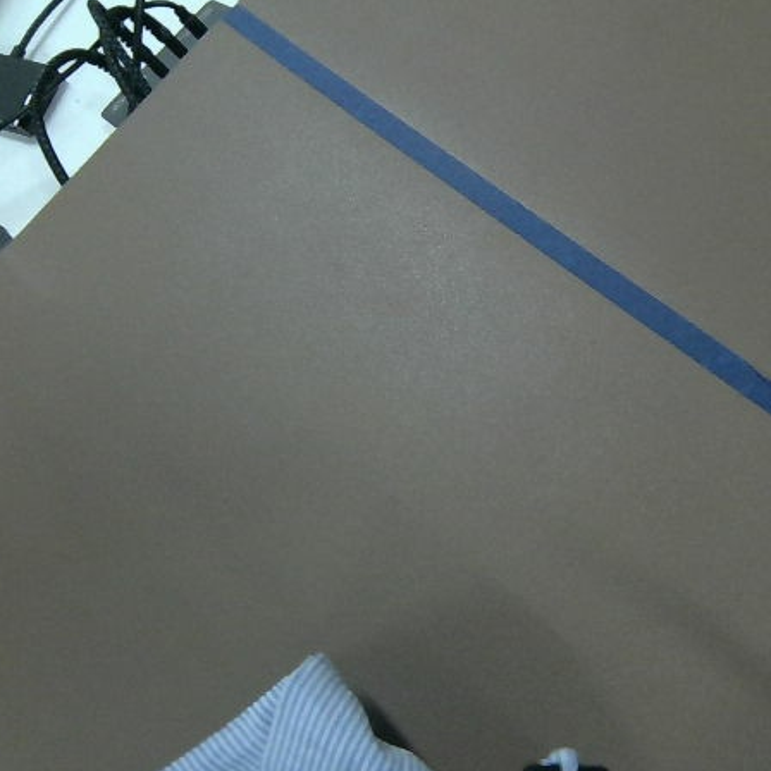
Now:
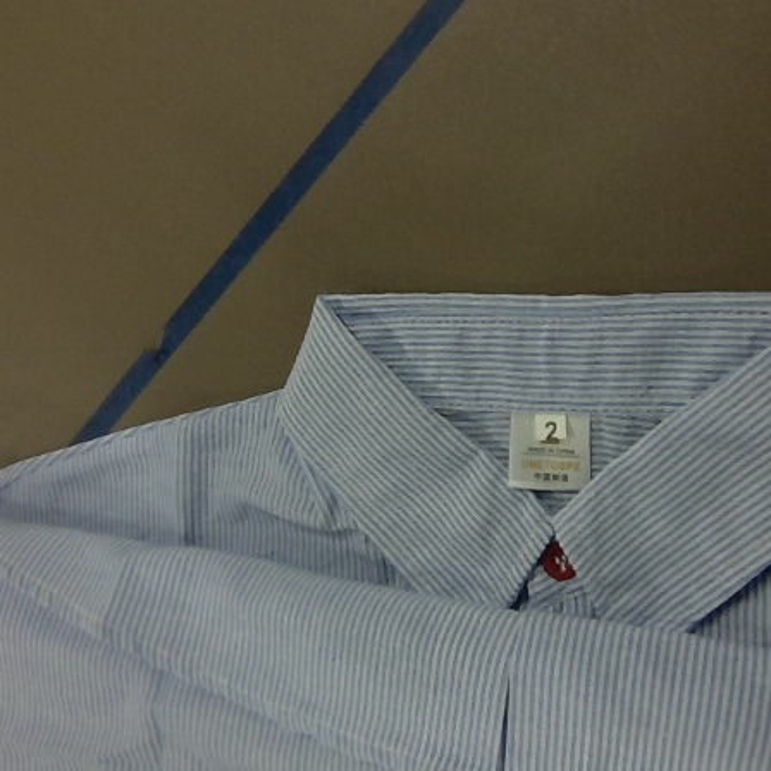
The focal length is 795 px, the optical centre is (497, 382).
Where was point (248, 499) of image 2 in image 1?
out of view
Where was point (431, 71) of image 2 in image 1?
out of view
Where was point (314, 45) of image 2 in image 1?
out of view
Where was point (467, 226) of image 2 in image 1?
out of view
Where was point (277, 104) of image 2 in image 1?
out of view
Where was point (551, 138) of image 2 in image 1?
out of view
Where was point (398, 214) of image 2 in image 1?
out of view
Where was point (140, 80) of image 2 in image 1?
out of view
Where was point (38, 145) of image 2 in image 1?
out of view
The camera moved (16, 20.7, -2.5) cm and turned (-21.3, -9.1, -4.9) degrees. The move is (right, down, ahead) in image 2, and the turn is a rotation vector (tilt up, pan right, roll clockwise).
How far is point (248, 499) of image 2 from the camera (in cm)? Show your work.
Match in image 1: out of view, so can't triangulate
Depth ≈ 28.4 cm
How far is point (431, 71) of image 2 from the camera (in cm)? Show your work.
Match in image 1: out of view, so can't triangulate
Depth ≈ 25.8 cm
